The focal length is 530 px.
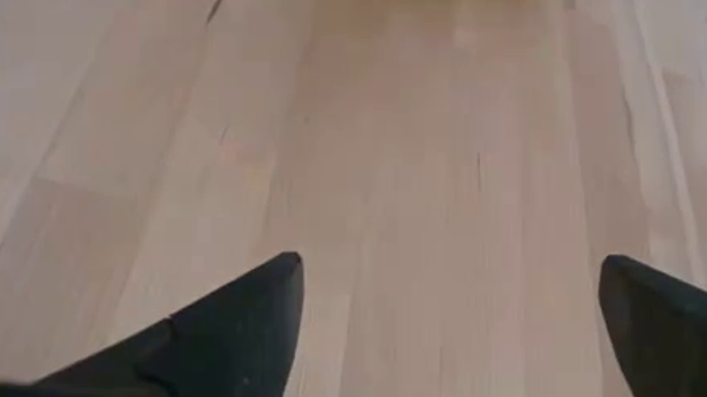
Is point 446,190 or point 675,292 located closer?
point 675,292

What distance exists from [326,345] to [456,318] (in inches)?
2.64

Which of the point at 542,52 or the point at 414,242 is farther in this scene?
the point at 542,52

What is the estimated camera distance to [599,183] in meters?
0.327

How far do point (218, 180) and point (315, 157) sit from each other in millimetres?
50

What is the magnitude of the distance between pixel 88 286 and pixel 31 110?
0.277 ft

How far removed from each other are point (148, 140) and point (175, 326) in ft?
0.631

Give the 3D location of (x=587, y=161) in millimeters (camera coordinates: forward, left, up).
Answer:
(333, -155, 25)

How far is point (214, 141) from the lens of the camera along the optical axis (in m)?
0.258

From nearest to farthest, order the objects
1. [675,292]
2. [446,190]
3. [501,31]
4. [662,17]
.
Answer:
[675,292] → [446,190] → [501,31] → [662,17]

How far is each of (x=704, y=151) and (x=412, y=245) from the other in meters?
0.273

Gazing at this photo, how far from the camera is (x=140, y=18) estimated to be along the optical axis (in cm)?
27.7

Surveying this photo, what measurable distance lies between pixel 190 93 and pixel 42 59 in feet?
0.212

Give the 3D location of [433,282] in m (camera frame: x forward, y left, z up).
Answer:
(0.260, -0.041, -0.042)

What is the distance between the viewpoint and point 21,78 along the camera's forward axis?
243 mm

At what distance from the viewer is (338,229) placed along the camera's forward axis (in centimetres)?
25.7

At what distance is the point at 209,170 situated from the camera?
251 millimetres

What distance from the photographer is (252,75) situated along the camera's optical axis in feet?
0.927

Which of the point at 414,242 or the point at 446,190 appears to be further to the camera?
the point at 446,190

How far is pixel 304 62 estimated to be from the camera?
29.7cm

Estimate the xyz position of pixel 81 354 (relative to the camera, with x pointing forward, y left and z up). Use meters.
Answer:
(0.202, 0.100, -0.058)

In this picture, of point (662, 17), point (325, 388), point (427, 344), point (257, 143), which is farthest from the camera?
point (662, 17)

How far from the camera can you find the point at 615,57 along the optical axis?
1.296 feet
